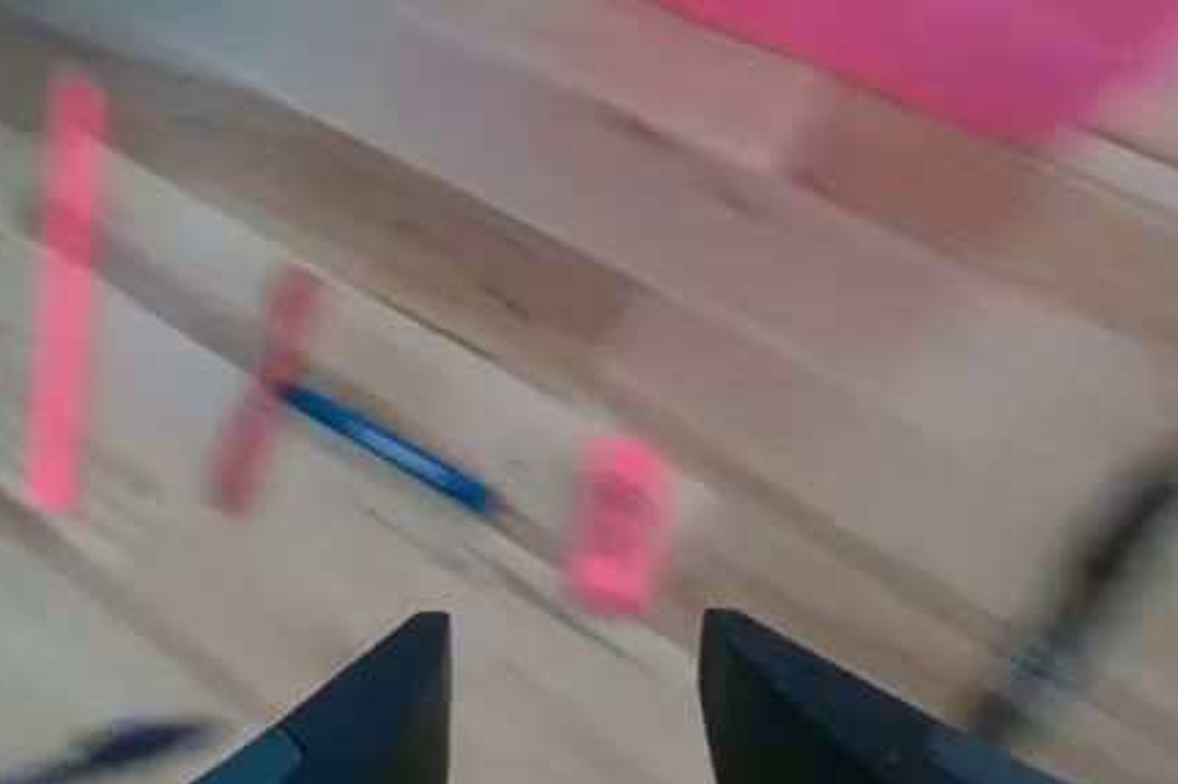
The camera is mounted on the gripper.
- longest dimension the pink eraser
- About 53mm.
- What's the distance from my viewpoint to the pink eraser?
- About 267mm.
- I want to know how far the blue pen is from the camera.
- About 287mm.
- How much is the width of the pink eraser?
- About 28mm.
